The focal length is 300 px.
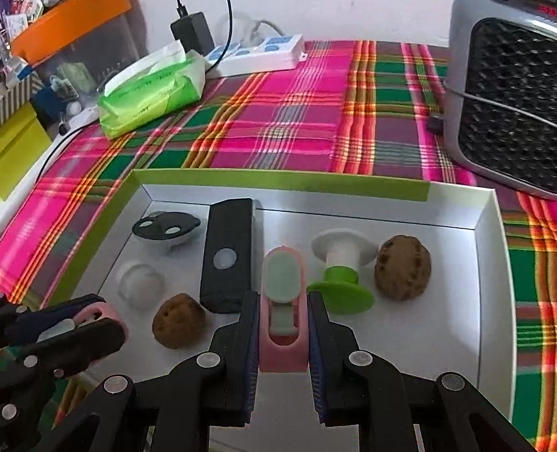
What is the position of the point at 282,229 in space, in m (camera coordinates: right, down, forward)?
(0.003, 0.002, 0.186)

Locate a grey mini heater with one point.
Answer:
(529, 91)

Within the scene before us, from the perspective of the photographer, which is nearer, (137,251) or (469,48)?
(469,48)

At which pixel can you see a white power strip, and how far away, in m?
(262, 52), 0.334 m

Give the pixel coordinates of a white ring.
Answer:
(142,284)

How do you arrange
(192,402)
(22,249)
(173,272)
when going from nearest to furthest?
1. (192,402)
2. (173,272)
3. (22,249)

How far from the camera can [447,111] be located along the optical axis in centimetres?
16.8

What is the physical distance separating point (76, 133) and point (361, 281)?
475mm

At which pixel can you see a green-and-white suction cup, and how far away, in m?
[341,274], 0.132 m

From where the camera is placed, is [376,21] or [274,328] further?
[376,21]

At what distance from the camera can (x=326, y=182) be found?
0.163 metres

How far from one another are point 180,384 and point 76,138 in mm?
450

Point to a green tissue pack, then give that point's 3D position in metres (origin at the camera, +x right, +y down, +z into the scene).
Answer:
(151, 91), at (-0.148, -0.156, 0.307)

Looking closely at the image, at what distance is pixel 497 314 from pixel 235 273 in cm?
12.8

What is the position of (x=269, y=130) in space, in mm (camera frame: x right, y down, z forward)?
(-8, -83, 256)

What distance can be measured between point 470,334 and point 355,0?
0.455 metres

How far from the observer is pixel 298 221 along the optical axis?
0.186m

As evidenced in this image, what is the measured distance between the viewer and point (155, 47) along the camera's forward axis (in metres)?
0.528

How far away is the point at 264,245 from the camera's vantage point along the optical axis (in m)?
0.181

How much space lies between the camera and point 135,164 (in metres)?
0.272

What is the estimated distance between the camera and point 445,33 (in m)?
0.335

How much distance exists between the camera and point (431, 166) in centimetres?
19.7
